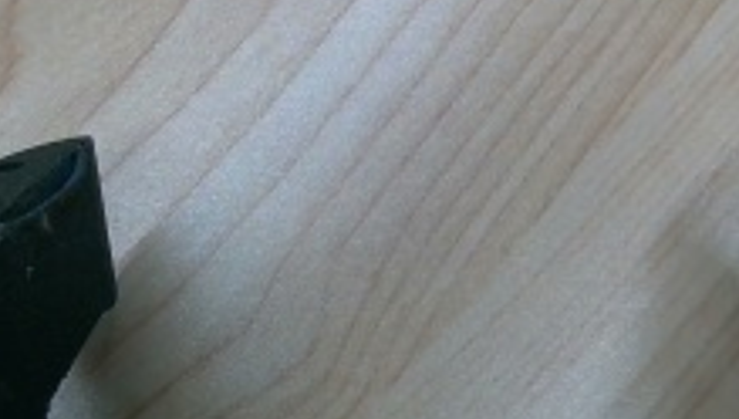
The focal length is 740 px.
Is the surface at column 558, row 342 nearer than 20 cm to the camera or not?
yes
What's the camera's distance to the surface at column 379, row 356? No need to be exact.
10 cm
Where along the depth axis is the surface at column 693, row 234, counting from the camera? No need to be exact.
10 cm
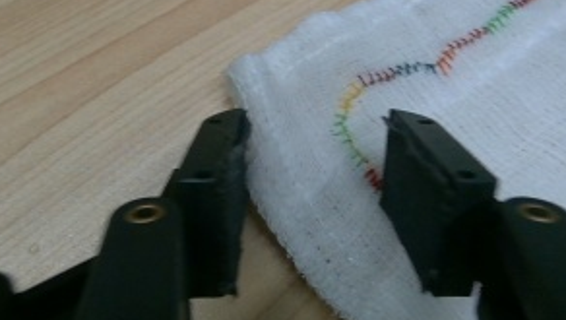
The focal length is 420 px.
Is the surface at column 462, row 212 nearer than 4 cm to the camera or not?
no
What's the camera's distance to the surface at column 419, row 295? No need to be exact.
9 cm
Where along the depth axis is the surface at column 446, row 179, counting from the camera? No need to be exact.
7 cm
